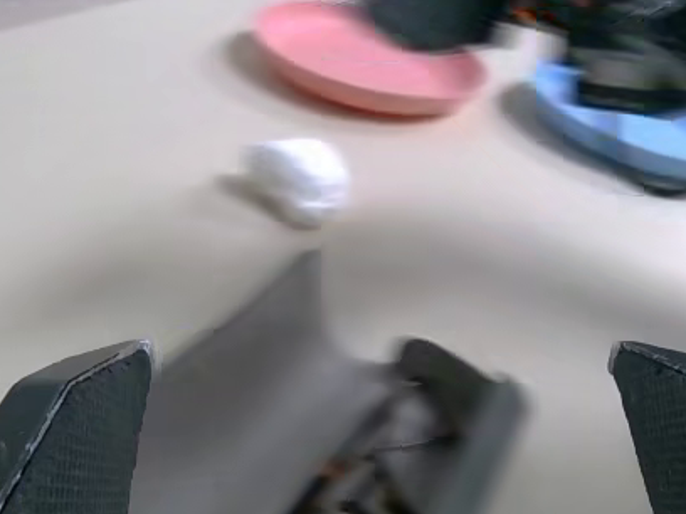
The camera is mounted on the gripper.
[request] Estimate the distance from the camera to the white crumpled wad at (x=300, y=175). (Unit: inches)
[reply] Looking through the camera, the white crumpled wad at (x=300, y=175) is about 13.7 inches away.
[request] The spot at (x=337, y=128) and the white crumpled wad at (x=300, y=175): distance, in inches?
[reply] The real-world distance between the spot at (x=337, y=128) and the white crumpled wad at (x=300, y=175) is approximately 4.7 inches.
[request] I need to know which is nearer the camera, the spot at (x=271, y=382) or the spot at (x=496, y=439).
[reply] The spot at (x=271, y=382) and the spot at (x=496, y=439) differ in depth, and the closer of them is the spot at (x=496, y=439).
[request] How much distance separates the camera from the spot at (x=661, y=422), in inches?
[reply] The z-distance from the camera to the spot at (x=661, y=422) is 3.5 inches.
